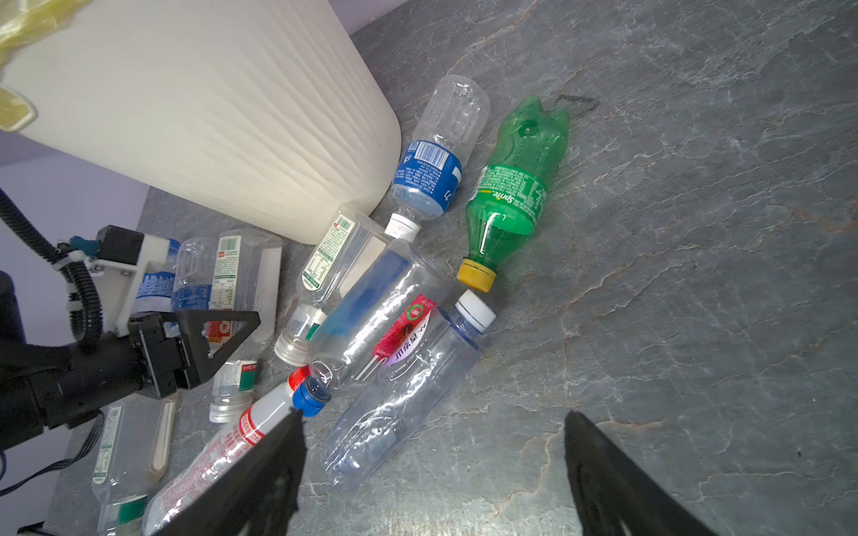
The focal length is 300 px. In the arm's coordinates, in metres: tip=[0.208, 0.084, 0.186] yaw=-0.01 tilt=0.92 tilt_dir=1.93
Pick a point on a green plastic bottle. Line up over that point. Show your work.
Green plastic bottle: pixel (505, 207)
Where the gripper would land: (524, 400)
Offset right in the picture ≈ 0.009 m, ignoring height (the point only appears left of the landing spot because of the viewpoint)
Offset up in the picture ≈ 0.133 m
Picture right, in the arm's axes = (cos(yaw), sin(yaw)) = (cos(-0.01), sin(-0.01)) = (1.000, -0.010)
Picture up, in the arm's axes = (-sin(yaw), cos(yaw)) = (0.010, 1.000)
Move = offset right × picture right + offset up × picture up = 0.009 × (1.000, -0.010) + 0.133 × (0.010, 1.000) = (0.010, 0.133) m
Goal = tip + move = (0.208, 0.084) + (0.010, 0.133) = (0.218, 0.217) m
Length of the move = √(0.010² + 0.133²) = 0.133 m
Lined up to begin with (within 0.02 m)? 0.133 ≥ 0.02, so no
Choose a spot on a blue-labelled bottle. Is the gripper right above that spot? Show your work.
Blue-labelled bottle: pixel (427, 177)
Where the gripper would land: (524, 400)
Offset right in the picture ≈ -0.059 m
Offset up in the picture ≈ 0.178 m
Picture right, in the arm's axes = (cos(yaw), sin(yaw)) = (cos(-0.01), sin(-0.01)) = (1.000, -0.010)
Picture up, in the arm's axes = (-sin(yaw), cos(yaw)) = (0.010, 1.000)
Move = offset right × picture right + offset up × picture up = -0.059 × (1.000, -0.010) + 0.178 × (0.010, 1.000) = (-0.057, 0.179) m
Goal = tip + move = (0.208, 0.084) + (-0.057, 0.179) = (0.151, 0.263) m
Length of the move = √((-0.057)² + 0.179²) = 0.188 m
Lined up (within 0.02 m)? 0.188 ≥ 0.02, so no
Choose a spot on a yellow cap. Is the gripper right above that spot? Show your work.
Yellow cap: pixel (478, 276)
Where the gripper would land: (524, 400)
Offset right in the picture ≈ -0.020 m
Offset up in the picture ≈ 0.088 m
Picture right, in the arm's axes = (cos(yaw), sin(yaw)) = (cos(-0.01), sin(-0.01)) = (1.000, -0.010)
Picture up, in the arm's axes = (-sin(yaw), cos(yaw)) = (0.010, 1.000)
Move = offset right × picture right + offset up × picture up = -0.020 × (1.000, -0.010) + 0.088 × (0.010, 1.000) = (-0.019, 0.088) m
Goal = tip + move = (0.208, 0.084) + (-0.019, 0.088) = (0.189, 0.172) m
Length of the move = √((-0.019)² + 0.088²) = 0.090 m
Lined up (within 0.02 m)? 0.090 ≥ 0.02, so no
